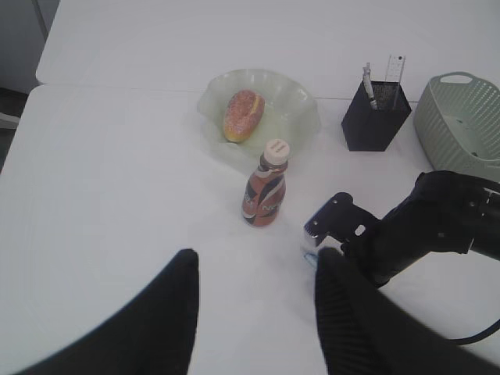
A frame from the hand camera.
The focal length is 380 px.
Looking at the bread located at (245, 107), how wide is it in centimetres? 6.0
Looking at the picture, what's the actual width of the black pen holder located at (369, 128) in centimetres? 9.4
Compute the real length of the bread located at (245, 107). I need it in centimetres. 9.7
